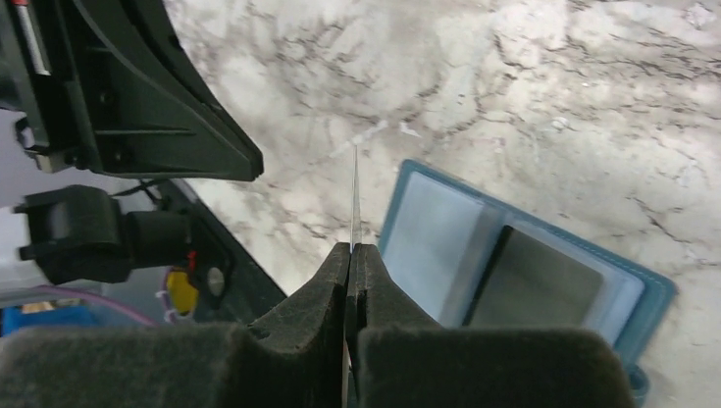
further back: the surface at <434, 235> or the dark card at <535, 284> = the surface at <434, 235>
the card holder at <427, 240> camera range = 254 mm
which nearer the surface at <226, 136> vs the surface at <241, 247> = the surface at <226, 136>
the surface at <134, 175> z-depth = 219 mm
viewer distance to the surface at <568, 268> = 194 mm
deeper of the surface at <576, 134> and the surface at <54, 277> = the surface at <54, 277>
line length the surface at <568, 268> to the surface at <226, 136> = 175 mm
